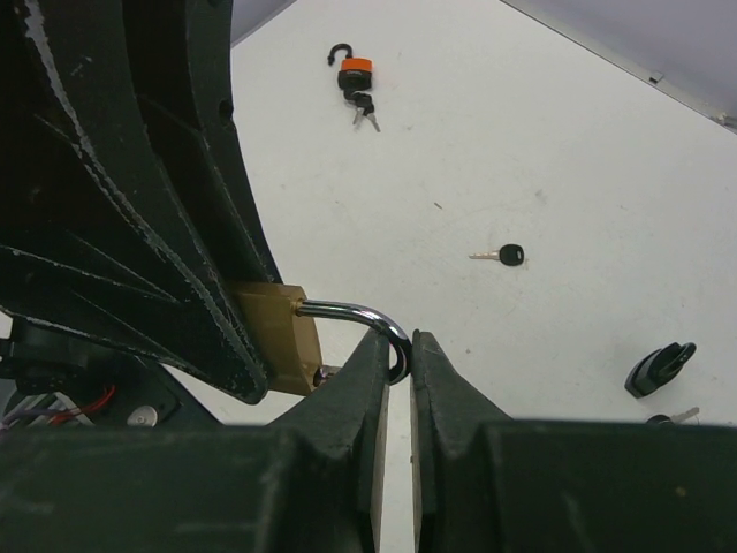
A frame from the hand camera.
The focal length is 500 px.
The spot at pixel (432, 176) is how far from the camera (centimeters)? The z-distance from the camera to the spot at pixel (432, 176) is 62.7 centimeters.
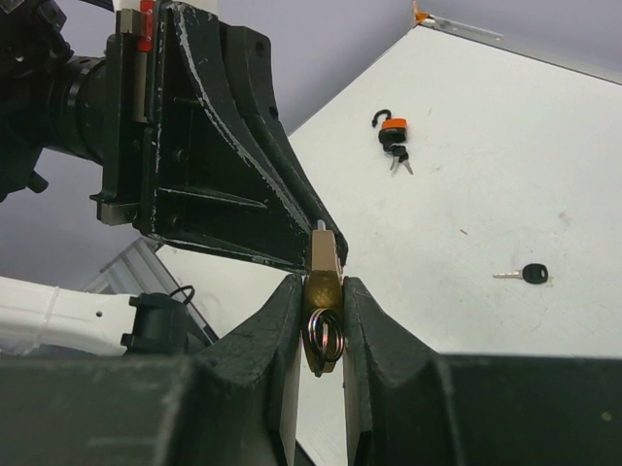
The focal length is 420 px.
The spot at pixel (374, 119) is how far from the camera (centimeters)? The z-distance from the camera to the spot at pixel (374, 119) is 74.6 centimeters.
